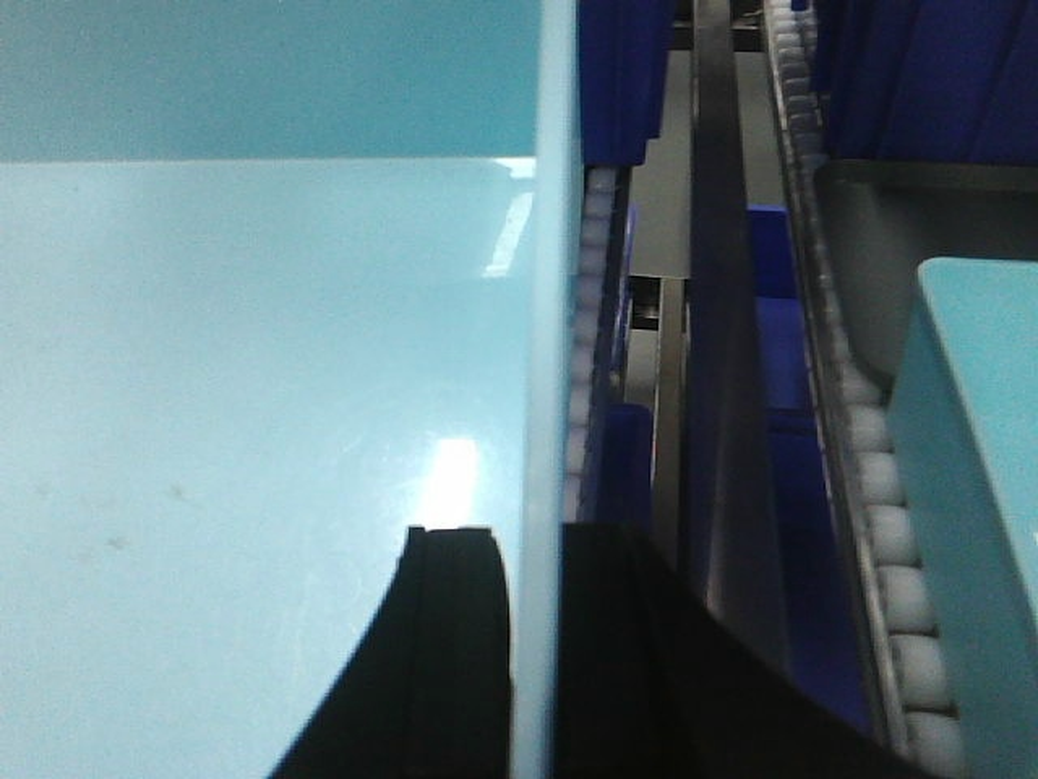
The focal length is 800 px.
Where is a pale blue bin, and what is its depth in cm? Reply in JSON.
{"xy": [964, 409], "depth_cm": 31.8}
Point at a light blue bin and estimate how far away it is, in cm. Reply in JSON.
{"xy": [308, 380], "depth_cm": 20.2}
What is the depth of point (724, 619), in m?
0.34
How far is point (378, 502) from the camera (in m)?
0.19
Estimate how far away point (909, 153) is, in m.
0.59
